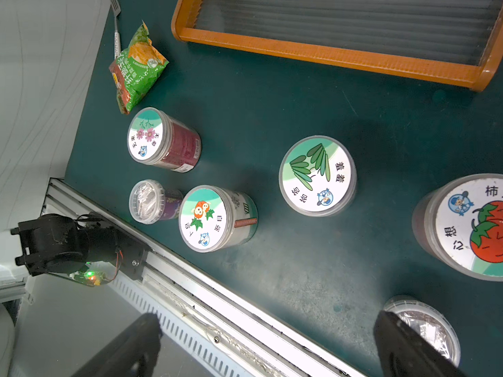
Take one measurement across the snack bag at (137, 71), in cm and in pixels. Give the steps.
True size: about 9.5 cm
Endpoints: (118, 56), (153, 83)
Size in pixels = sqrt((153 - 118)^2 + (83 - 56)^2) = 44 px
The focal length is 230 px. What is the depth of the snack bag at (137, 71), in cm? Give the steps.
Depth = focal length * true size / size in pixels = 230 * 9.5 / 44 = 49.7 cm
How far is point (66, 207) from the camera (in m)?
0.584
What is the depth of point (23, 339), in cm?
60.2
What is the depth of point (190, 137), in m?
0.402
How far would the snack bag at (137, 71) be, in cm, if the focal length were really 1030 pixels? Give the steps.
Depth = focal length * true size / size in pixels = 1030 * 9.5 / 44 = 222.4 cm
